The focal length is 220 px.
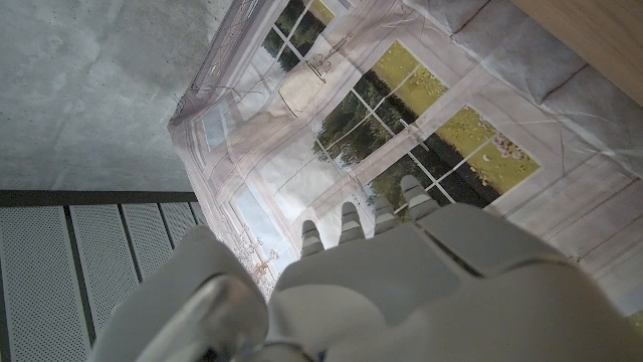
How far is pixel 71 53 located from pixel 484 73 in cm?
114.6

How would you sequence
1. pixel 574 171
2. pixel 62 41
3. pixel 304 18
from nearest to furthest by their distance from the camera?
pixel 574 171 → pixel 304 18 → pixel 62 41

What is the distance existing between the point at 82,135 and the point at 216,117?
653mm

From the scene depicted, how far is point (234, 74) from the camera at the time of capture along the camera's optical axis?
0.761 metres

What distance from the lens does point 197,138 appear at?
2.439ft

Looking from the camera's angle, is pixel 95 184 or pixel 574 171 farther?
pixel 95 184

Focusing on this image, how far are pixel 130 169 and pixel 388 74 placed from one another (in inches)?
52.29

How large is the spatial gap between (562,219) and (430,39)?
36.1 cm

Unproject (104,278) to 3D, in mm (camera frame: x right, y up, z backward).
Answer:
(-938, -370, -990)

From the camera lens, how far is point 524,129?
0.363m

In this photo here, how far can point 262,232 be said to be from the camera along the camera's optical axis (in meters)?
0.567

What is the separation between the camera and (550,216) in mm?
330

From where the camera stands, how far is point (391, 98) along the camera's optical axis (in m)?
0.473

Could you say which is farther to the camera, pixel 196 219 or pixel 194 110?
pixel 196 219

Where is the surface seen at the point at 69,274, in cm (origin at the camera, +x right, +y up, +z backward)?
(-101.6, -32.8, -92.0)

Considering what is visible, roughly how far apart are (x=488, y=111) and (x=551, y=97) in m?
0.081

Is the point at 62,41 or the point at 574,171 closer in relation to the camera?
the point at 574,171

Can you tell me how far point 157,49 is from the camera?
830mm

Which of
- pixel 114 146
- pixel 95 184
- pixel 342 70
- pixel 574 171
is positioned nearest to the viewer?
pixel 574 171

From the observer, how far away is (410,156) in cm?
43.0

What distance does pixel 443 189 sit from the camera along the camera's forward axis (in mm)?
393

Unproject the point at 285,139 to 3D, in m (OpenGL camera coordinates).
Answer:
(-0.078, 0.112, -0.567)

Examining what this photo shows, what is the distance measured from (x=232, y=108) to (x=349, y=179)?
482 mm
